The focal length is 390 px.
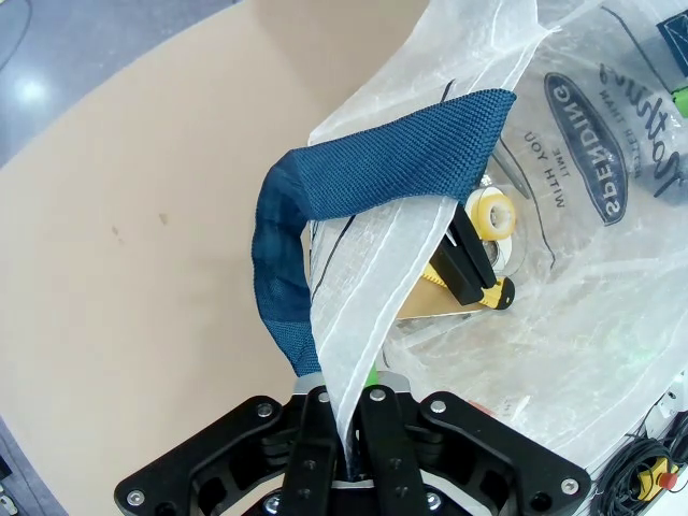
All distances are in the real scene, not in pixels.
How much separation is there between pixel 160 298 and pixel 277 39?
312 mm

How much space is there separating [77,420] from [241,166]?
0.359 m

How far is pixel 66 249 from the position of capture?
0.366 meters

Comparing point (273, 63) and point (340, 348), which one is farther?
point (273, 63)

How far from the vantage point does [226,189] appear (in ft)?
1.255

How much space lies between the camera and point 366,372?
110mm

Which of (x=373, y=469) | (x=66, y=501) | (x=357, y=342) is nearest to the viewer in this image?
(x=373, y=469)

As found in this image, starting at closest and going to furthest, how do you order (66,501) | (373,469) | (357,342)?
(373,469), (357,342), (66,501)

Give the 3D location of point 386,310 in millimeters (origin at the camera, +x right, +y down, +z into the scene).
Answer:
(12, 13, 111)

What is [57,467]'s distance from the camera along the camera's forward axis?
0.360m

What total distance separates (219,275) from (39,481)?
41.1 cm

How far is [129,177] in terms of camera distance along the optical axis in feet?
1.225

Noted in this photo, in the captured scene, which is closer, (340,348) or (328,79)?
(340,348)

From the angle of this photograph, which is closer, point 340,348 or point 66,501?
point 340,348

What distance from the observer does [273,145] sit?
15.22 inches

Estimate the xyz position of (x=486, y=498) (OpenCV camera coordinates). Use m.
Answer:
(0.039, 0.064, 0.089)

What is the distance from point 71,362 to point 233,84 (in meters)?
0.366

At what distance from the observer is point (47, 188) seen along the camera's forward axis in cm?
36.3

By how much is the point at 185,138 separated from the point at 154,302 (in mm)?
177

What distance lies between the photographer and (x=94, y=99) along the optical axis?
368 mm

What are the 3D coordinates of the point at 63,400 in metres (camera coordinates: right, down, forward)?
(-0.335, 0.164, 0.364)

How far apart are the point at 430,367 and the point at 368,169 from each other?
0.280m

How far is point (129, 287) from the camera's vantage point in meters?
0.373
